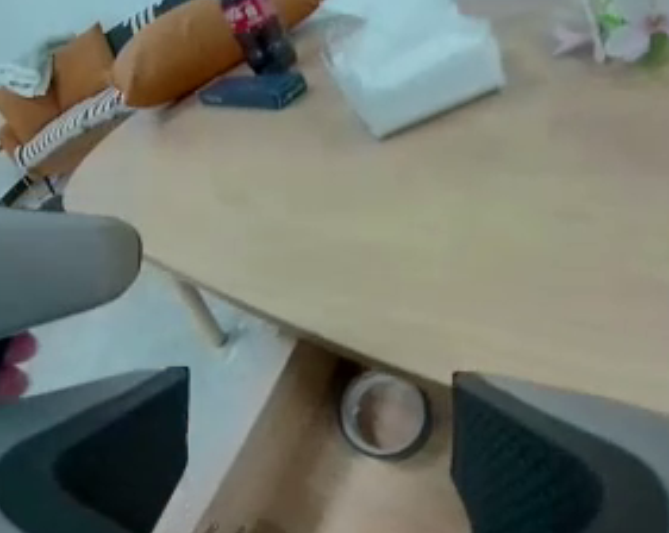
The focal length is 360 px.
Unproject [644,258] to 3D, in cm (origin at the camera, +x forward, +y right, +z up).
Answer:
(11.7, 12.0, -0.2)

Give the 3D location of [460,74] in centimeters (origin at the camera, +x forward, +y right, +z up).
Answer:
(19.8, 8.1, 11.7)

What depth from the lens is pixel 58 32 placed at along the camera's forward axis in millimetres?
1542

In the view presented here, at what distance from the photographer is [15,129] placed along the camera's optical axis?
151.3 centimetres

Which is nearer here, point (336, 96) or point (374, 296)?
point (374, 296)

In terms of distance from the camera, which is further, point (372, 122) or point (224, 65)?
point (224, 65)

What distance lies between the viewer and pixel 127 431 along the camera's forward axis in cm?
6.9

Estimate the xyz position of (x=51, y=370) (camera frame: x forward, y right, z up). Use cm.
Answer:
(87.1, -79.7, -32.9)

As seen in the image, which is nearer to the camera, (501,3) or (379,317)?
(379,317)

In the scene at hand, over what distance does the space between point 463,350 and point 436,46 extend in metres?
0.176

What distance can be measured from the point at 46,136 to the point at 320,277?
2135mm

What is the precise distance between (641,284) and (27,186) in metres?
3.246

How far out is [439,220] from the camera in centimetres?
16.7

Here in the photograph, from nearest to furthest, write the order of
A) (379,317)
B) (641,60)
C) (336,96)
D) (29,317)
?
(29,317)
(379,317)
(641,60)
(336,96)

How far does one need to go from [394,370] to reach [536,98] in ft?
0.612

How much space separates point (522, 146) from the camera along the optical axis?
176mm

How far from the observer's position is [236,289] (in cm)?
18.5

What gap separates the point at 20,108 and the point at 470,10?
2332 millimetres

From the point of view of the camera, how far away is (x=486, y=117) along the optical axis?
0.200 m

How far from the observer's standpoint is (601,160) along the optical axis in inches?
5.92

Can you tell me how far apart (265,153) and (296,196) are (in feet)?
0.244

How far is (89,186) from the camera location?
37.7 centimetres

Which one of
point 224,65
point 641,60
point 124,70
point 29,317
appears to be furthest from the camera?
point 224,65
